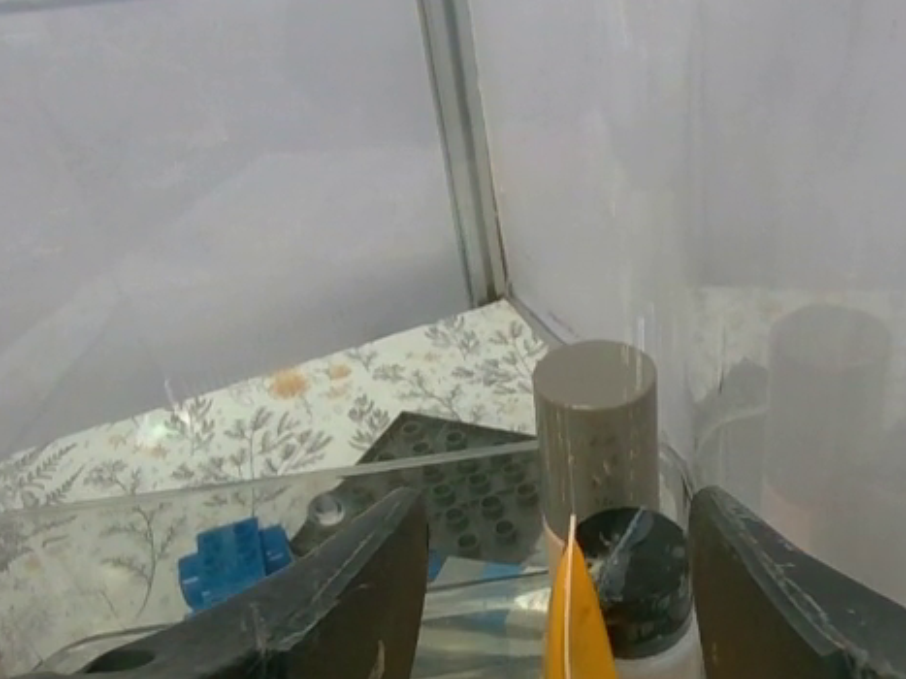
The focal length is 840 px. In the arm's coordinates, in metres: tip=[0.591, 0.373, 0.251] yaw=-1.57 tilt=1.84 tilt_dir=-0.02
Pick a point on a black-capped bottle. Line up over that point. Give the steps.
Black-capped bottle: at (637, 577)
Spot straight below the gripper: (565, 593)
Offset right in the image ≈ 0.015 m
Offset up in the image ≈ 0.019 m
Image right, in the arm's axes = (cos(yaw), sin(yaw)) = (cos(-1.57), sin(-1.57)) = (0.001, -1.000)
Image up, in the arm's axes = (-sin(yaw), cos(yaw)) = (1.000, 0.001)
Move = offset right × image right + offset up × image up = 0.015 × (0.001, -1.000) + 0.019 × (1.000, 0.001) = (0.019, -0.015) m
New position = tip + move = (0.591, 0.373) + (0.019, -0.015) = (0.610, 0.358) m
Distance to move = √(0.019² + (-0.015)²) = 0.024 m
Lined up to begin with (within 0.02 m)? 0.024 ≥ 0.02, so no
